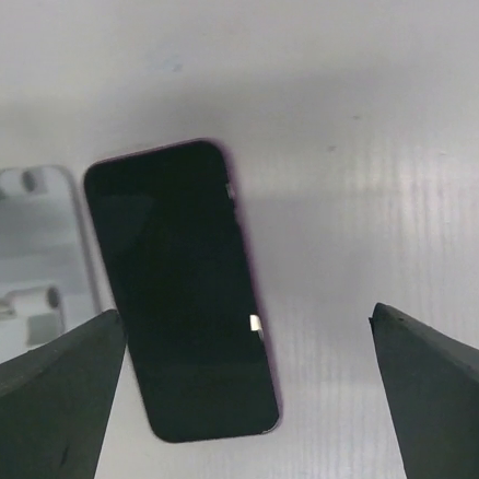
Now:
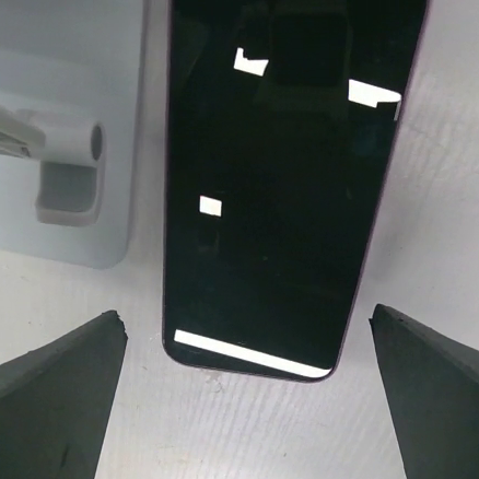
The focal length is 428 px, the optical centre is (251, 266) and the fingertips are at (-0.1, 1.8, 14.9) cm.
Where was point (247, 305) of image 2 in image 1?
[200, 382]
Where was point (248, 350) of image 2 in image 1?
[214, 418]
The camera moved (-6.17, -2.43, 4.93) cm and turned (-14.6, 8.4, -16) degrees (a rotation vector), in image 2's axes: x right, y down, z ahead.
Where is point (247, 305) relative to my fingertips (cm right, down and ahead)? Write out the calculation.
Same point in image 1: (200, 382)
Lens distortion: small
With the camera's turn undone = (200, 382) rotated by (14.6, -8.4, 16) degrees = (123, 246)
Disparity in x = 123 − 247 = -124 px
Pixels from centre = 123 − 251 = -128 px
Depth = (focal length × move right − pixels from centre × move ahead) ÷ disparity = (428 × (-6.17) − (-128) × 4.93) ÷ (-124) = (-2640.76 − (-631.04)) ÷ (-124) = -2009.72 ÷ (-124) = 16.2 cm
Right of the camera = (x − centre x) × depth ÷ focal length = (247 − 251) × 16.2 ÷ 428 = -0.2 cm
Down from the camera = (y − centre y) × depth ÷ focal length = (305 − 266) × 16.2 ÷ 428 = 1.5 cm
From the fingertips = (right, down, depth) − fingertips = (-0.2, 1.5, 16.2) − (-0.1, 1.8, 14.9) = (-0.1, -0.3, 1.3) cm
Between the fingers? maybe
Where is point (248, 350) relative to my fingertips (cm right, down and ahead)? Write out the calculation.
Same point in image 1: (214, 418)
Lens distortion: small
With the camera's turn undone = (214, 418) rotated by (14.6, -8.4, 16) degrees = (129, 283)
Disparity in x = 129 − 248 = -119 px
Pixels from centre = 129 − 251 = -122 px
Depth = (focal length × move right − pixels from centre × move ahead) ÷ disparity = (428 × (-6.17) − (-122) × 4.93) ÷ (-119) = (-2640.76 − (-601.46)) ÷ (-119) = -2039.3 ÷ (-119) = 17.1 cm
Right of the camera = (x − centre x) × depth ÷ focal length = (248 − 251) × 17.1 ÷ 428 = -0.1 cm
Down from the camera = (y − centre y) × depth ÷ focal length = (350 − 266) × 17.1 ÷ 428 = 3.4 cm
From the fingertips = (right, down, depth) − fingertips = (-0.1, 3.4, 17.1) − (-0.1, 1.8, 14.9) = (0.0, 1.6, 2.2) cm
Between the fingers? no
